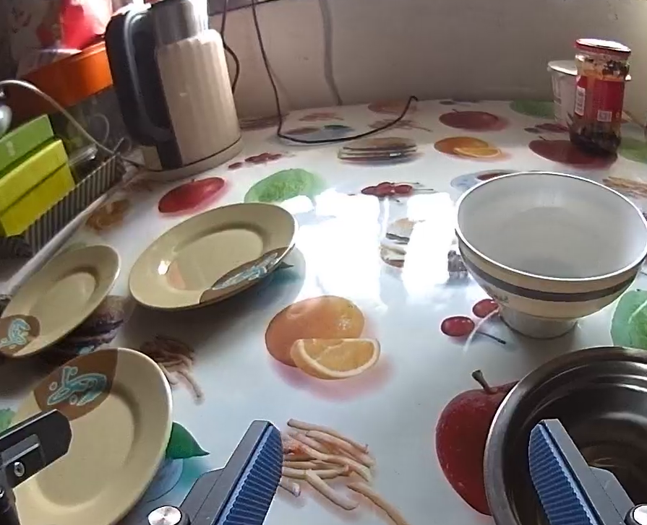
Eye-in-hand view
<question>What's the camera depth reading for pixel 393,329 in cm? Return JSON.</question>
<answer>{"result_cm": 27.2}</answer>
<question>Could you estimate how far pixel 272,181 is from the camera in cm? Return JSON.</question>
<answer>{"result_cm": 49.1}</answer>
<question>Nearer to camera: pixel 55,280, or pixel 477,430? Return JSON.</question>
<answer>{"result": "pixel 477,430"}</answer>
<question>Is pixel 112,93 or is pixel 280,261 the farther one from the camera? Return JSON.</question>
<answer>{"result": "pixel 112,93"}</answer>
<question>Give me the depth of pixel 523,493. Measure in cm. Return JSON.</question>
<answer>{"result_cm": 15.0}</answer>
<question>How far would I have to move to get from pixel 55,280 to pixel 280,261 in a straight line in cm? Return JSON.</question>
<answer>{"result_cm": 26.0}</answer>
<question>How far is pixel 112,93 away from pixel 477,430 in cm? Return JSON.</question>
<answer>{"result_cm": 75.4}</answer>
